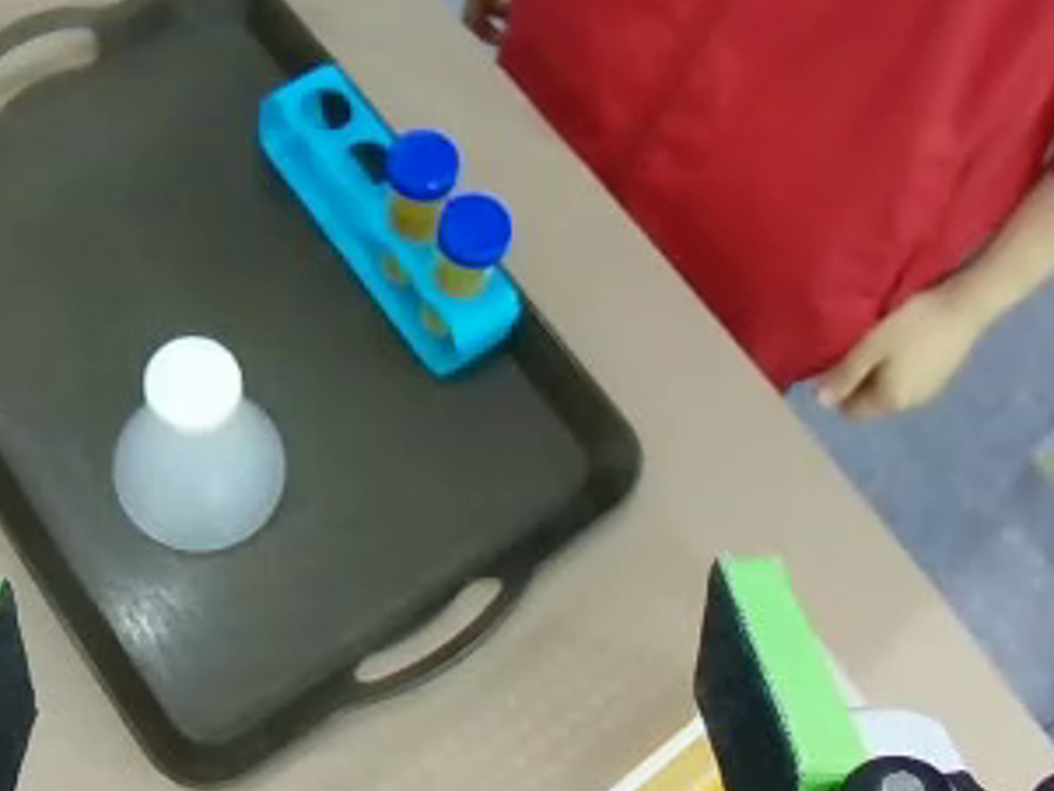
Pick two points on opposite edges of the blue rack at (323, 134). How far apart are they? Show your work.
Physical span ≈ 17.2 cm
Edge pixels: (282, 89), (489, 349)
Apparent span = √((489 − 282)² + (349 − 89)²) = 332 px
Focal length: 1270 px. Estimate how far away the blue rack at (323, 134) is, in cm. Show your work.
Distance from the camera = focal length × physical span ÷ apparent span = 1270 × 17.2 ÷ 332 = 65.8 cm
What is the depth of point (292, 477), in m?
0.63
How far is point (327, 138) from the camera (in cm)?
64.9
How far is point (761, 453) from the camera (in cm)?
65.6
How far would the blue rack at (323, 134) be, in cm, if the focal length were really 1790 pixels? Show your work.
Distance from the camera = focal length × physical span ÷ apparent span = 1790 × 17.2 ÷ 332 = 92.7 cm
